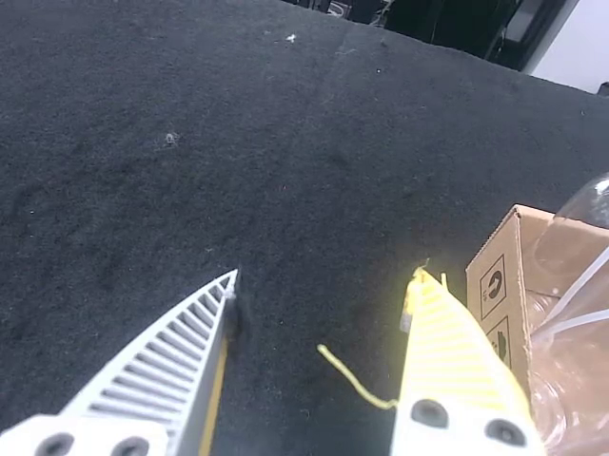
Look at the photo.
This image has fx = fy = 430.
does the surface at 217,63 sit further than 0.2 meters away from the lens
Yep

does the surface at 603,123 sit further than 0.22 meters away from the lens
Yep

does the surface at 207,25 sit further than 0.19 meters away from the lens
Yep

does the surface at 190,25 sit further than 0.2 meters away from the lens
Yep

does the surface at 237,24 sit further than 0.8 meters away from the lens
Nope

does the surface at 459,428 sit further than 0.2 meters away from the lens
Nope

